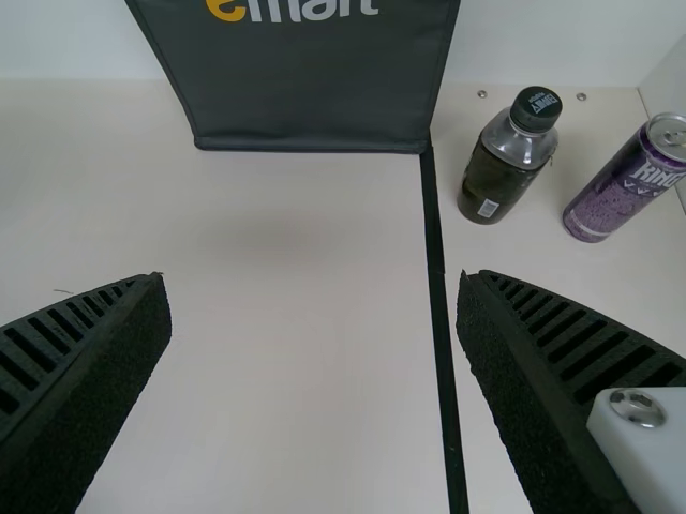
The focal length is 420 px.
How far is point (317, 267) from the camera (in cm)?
47.4
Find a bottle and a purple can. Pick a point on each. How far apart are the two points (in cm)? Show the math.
Bottle: pixel (516, 145), depth ≈ 38.5 cm
Purple can: pixel (649, 165), depth ≈ 37.1 cm
Gap across the image ≈ 11.6 cm
Depth gap = 38.5 - 37.1 = 1.4 cm
Distance = sqrt(gap across the image^2 + depth gap^2) = sqrt(11.6^2 + 1.4^2) = 11.7 cm
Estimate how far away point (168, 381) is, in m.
0.417
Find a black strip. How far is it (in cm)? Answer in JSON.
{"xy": [456, 477], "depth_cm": 38.6}
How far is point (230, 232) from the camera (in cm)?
49.0
